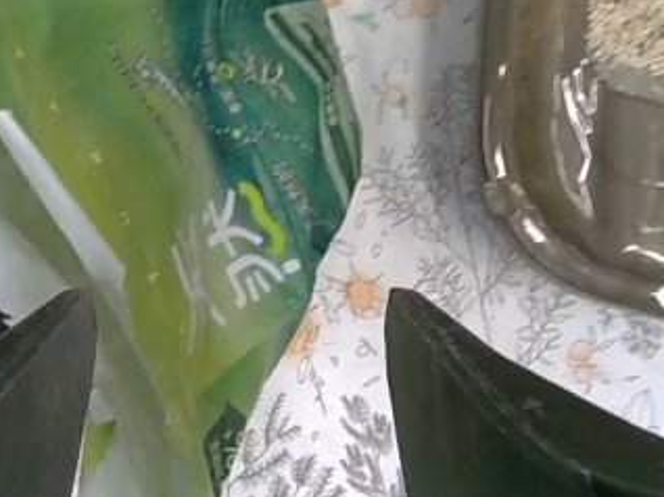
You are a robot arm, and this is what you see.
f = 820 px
Q: The spot at (49, 464) — depth?
A. 4 in
B. 9 in
A: A
Q: The spot at (372, 24): more than 8 in from the lens or not?
A. Yes
B. No
A: A
Q: How far off is the spot at (19, 410) from the spot at (604, 191)?
A. 4 in
B. 9 in
A: B
Q: Looking at this photo, is the spot at (470, 431) or the spot at (262, 435) farther from where the picture was taken?
A. the spot at (470, 431)
B. the spot at (262, 435)
A: B
Q: Looking at this photo, what's the depth of the spot at (404, 255)?
A. 10 in
B. 15 in
C. 21 in
A: B
Q: What's the range from the camera to the spot at (604, 191)?
A. 11 in
B. 25 in
C. 5 in
D. 54 in
A: A
